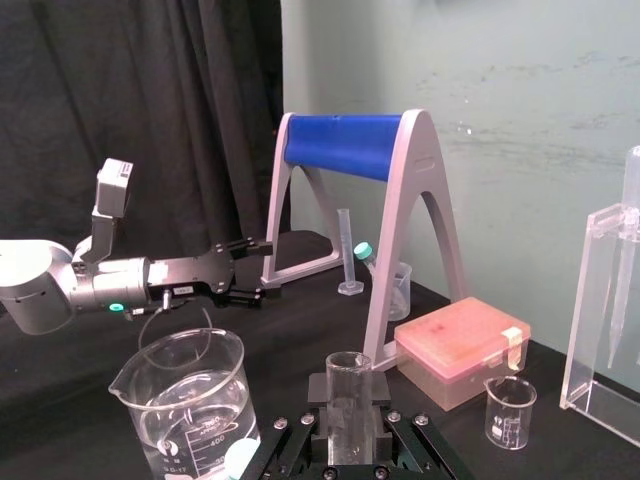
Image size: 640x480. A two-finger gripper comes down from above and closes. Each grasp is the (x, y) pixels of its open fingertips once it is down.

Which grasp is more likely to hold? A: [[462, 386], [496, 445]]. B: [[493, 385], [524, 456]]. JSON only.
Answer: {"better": "B", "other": "blocked"}

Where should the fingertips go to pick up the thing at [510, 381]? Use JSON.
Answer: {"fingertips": [[470, 408], [547, 426]]}

